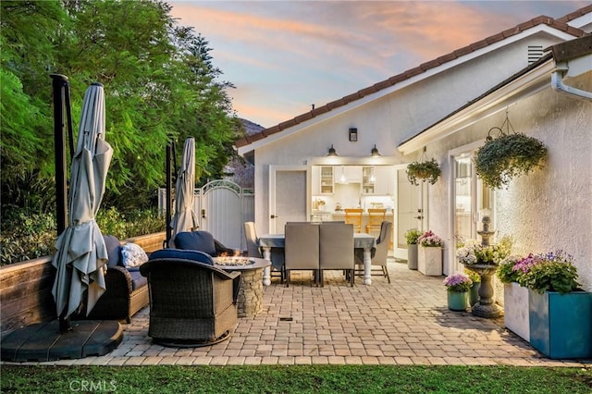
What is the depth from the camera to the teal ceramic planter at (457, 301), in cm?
578.5
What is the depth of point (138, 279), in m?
5.672
